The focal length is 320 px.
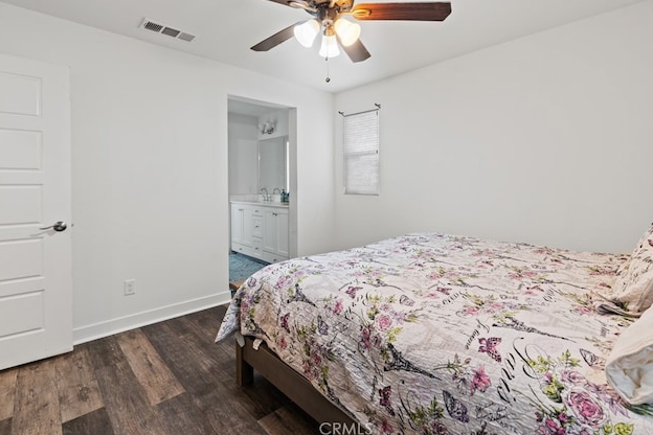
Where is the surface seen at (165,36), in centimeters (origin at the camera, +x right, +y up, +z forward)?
(-135, 153, 273)

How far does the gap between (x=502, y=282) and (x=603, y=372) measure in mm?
747

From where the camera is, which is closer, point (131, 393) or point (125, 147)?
point (131, 393)

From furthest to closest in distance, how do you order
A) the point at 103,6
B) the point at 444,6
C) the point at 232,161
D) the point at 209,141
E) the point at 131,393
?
the point at 232,161
the point at 209,141
the point at 103,6
the point at 131,393
the point at 444,6

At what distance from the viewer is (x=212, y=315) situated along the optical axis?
313 centimetres

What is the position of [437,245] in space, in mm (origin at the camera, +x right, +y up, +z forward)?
(859, -213, 2477)

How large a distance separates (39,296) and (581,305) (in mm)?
3209

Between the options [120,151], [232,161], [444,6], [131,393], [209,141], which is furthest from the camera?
[232,161]

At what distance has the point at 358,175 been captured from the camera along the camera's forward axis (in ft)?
14.0

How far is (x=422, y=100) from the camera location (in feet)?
11.5

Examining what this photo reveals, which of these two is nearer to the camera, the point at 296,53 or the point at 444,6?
the point at 444,6

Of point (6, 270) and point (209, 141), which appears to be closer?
point (6, 270)

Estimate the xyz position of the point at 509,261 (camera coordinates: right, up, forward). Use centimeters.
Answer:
(111, -27, 196)

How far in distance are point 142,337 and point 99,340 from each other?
1.06 feet

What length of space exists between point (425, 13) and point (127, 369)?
287cm

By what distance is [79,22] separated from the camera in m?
2.52

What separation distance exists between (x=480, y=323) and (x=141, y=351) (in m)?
2.42

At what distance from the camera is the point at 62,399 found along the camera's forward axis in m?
1.89

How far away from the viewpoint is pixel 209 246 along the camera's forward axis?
3345 millimetres

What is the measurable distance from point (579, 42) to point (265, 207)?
400 centimetres

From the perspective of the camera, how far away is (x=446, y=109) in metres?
3.30

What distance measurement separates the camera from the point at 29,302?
228 cm

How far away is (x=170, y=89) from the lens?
300cm
